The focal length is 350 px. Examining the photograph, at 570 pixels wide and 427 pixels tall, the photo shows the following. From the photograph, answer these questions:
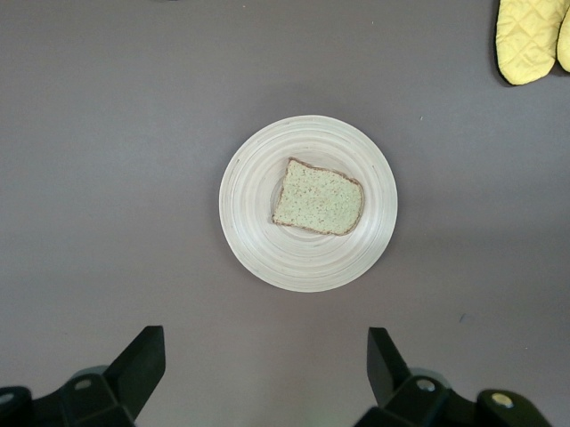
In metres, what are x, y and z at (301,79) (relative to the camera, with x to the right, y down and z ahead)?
(0.024, -0.238, 0.593)

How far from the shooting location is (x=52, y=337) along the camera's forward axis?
667mm

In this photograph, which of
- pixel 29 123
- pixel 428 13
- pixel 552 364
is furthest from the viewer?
pixel 552 364

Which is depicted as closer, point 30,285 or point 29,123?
point 29,123

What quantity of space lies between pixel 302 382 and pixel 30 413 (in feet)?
2.093

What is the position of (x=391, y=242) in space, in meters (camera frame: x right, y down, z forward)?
(0.190, 0.046, 0.631)

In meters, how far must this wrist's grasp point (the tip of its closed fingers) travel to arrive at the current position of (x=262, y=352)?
0.538

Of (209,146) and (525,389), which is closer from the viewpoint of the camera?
(209,146)

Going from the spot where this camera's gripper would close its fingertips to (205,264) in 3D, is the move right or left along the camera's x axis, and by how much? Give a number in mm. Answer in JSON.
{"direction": "left", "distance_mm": 143}

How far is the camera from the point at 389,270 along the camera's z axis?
25.12 inches

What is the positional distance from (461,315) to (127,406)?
2.155 feet

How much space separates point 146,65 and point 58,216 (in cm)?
32.0

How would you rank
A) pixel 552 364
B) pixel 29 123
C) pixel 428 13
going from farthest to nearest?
pixel 552 364 → pixel 29 123 → pixel 428 13

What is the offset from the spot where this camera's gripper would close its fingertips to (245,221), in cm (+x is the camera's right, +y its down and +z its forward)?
(-6.4, -5.6, 44.2)

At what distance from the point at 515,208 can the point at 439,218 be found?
0.135 meters

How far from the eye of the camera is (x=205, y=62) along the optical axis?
23.23 inches

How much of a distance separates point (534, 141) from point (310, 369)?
0.580 meters

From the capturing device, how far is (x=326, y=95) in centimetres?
59.7

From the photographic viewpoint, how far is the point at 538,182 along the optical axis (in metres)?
0.605

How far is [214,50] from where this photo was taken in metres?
0.587

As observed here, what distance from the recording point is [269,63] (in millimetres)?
589

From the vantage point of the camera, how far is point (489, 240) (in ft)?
2.041

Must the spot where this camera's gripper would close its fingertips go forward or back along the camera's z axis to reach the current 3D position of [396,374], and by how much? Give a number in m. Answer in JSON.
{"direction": "back", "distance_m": 0.049}

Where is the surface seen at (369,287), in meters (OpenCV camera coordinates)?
(0.152, 0.132, 0.644)

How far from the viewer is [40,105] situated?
604 millimetres

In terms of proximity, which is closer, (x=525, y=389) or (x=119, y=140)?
(x=119, y=140)

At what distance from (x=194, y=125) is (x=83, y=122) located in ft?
0.652
